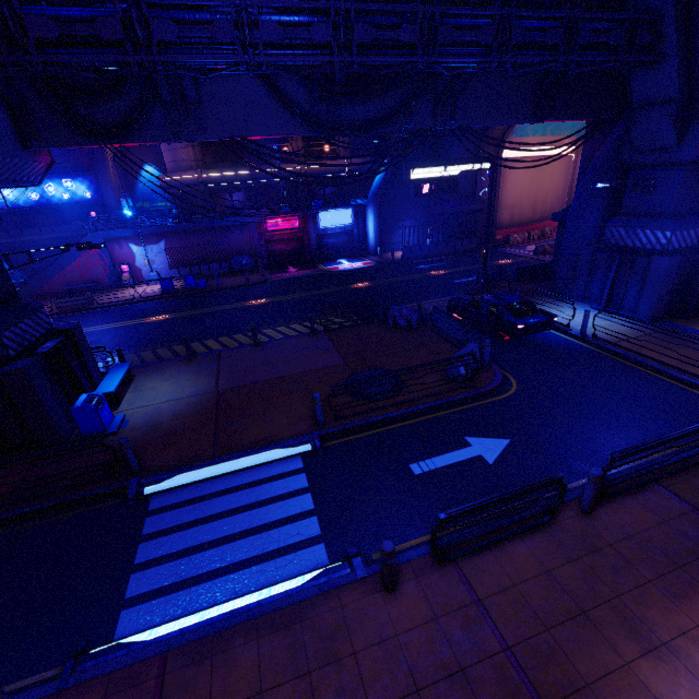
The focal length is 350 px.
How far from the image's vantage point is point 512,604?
5.74 metres

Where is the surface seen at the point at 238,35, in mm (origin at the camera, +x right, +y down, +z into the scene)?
(-2818, -7981, 8883)

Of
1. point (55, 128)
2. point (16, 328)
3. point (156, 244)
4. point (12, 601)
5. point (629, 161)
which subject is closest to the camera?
point (12, 601)

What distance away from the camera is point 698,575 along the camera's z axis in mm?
5906

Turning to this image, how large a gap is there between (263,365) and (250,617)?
379 inches

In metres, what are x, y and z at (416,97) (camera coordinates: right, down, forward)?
(2.56, -9.61, 13.34)

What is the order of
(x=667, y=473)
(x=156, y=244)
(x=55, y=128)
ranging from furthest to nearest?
(x=156, y=244) → (x=55, y=128) → (x=667, y=473)

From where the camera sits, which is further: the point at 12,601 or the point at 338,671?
the point at 12,601

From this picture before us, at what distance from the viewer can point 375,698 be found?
15.9 ft

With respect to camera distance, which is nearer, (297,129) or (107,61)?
(107,61)

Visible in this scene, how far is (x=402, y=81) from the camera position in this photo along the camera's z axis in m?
13.5

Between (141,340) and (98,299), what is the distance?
1229cm

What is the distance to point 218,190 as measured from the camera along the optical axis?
35750mm

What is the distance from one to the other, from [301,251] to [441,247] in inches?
537

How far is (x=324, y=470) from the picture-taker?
29.8 ft

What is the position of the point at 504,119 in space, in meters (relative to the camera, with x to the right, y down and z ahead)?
(6.75, -10.05, 15.27)

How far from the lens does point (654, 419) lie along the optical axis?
9.78 metres

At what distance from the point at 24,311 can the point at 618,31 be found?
69.2 ft

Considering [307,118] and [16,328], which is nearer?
[16,328]

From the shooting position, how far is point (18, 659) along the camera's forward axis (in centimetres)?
579

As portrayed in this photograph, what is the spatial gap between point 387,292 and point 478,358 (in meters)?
11.7

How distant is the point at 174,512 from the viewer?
8.24 meters

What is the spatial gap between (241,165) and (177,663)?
39.0 metres
